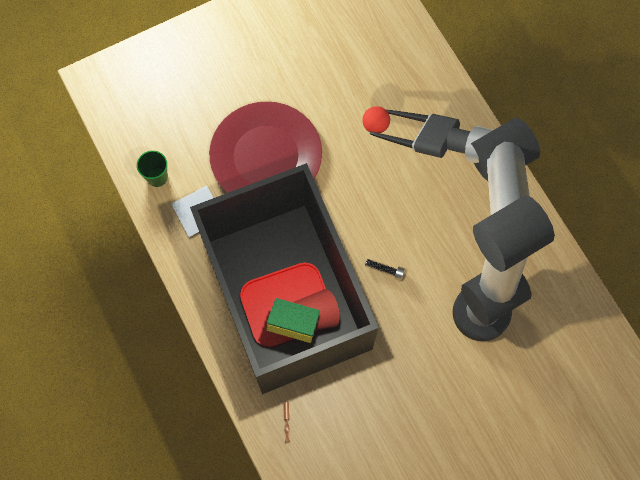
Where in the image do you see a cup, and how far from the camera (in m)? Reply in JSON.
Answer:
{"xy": [153, 168], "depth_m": 2.210}

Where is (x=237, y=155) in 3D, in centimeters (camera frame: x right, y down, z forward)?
(-19.3, -19.8, 222.3)

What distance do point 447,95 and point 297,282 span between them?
1.929 feet

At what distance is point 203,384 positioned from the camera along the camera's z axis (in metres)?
2.67

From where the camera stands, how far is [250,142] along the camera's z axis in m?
2.23

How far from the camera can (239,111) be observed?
2.24 m

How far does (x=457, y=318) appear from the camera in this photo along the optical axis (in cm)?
207.4

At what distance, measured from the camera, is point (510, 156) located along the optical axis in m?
1.83

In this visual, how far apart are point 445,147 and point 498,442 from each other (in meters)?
0.64

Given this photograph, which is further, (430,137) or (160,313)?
(160,313)

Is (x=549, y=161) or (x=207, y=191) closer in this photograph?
(x=207, y=191)

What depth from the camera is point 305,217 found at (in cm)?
217.8

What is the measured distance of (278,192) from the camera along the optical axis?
2.04 metres

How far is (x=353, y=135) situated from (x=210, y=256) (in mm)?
523

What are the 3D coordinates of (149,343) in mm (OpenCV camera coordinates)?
(-486, 295, 2702)

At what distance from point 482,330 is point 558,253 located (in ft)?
0.88

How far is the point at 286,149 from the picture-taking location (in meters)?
2.23

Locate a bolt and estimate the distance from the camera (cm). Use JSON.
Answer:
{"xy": [387, 269], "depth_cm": 211.9}

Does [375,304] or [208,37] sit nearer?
[375,304]
